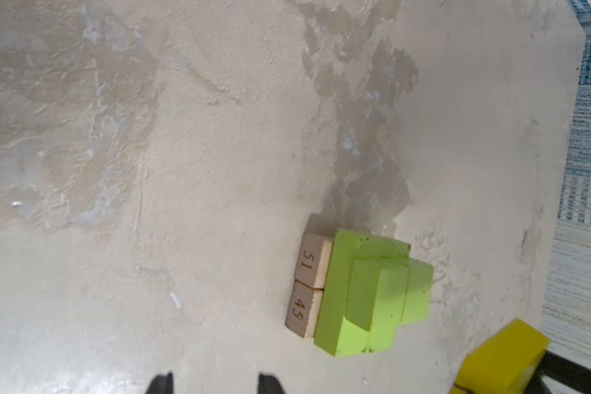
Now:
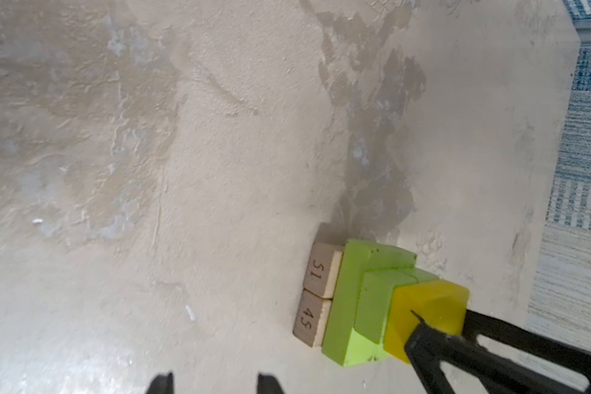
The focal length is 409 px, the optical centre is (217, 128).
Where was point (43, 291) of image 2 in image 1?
[24, 273]
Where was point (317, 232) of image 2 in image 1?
[307, 223]
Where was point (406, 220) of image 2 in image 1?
[403, 213]
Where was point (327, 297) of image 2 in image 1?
[318, 287]
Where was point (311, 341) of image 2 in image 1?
[303, 332]
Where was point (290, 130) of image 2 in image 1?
[274, 120]
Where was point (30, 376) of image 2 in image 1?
[12, 357]
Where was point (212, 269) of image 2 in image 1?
[197, 257]
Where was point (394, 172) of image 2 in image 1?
[388, 164]
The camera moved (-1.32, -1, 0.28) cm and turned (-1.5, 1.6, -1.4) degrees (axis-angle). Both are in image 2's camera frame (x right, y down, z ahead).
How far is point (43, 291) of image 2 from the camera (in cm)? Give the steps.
Same point in image 1: (24, 273)
Lens distortion: small, but non-square pixels can throw off triangulation
Depth by eye ≈ 13.8 cm
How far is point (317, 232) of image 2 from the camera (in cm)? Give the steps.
Same point in image 1: (307, 223)
Lens distortion: small, but non-square pixels can throw off triangulation
Depth by eye ≈ 23.3 cm
